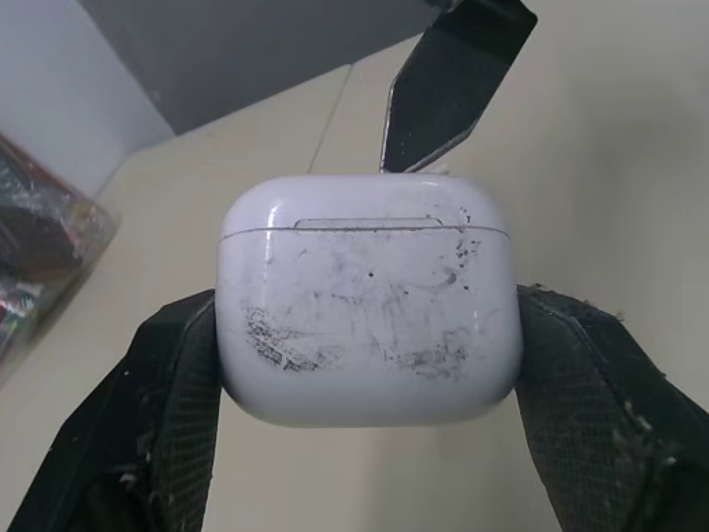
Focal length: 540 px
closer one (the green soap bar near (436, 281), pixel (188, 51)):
not in this picture
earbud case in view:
yes
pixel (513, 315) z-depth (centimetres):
8.8
